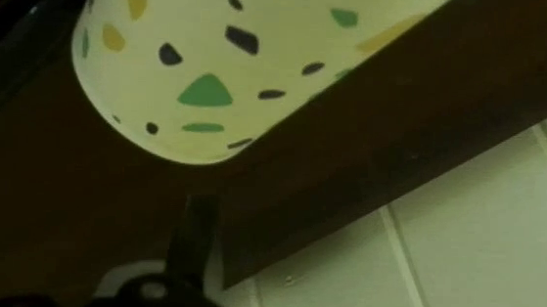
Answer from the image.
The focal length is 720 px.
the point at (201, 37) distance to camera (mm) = 155
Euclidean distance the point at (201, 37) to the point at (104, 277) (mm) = 212
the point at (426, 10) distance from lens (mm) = 153
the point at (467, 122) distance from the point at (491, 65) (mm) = 33
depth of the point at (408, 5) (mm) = 146
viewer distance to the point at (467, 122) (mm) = 308
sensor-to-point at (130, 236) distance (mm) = 319
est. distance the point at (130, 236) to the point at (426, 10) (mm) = 204
